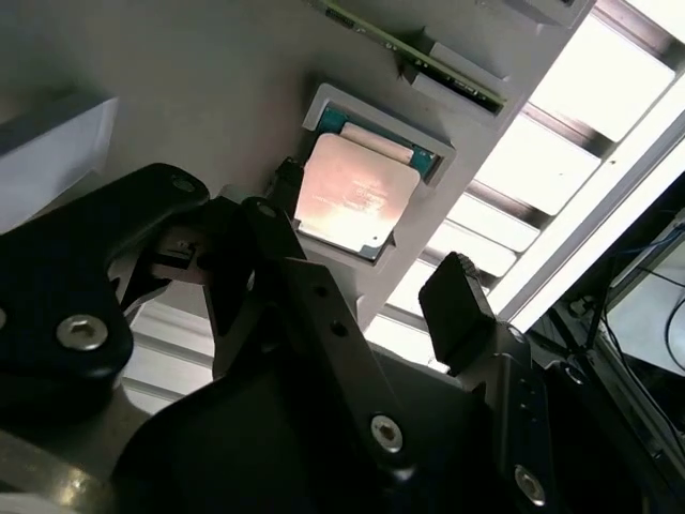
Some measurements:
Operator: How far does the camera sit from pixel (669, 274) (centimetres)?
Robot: 109 cm
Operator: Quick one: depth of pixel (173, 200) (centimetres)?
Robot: 10 cm
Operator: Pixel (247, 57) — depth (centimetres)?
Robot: 15 cm
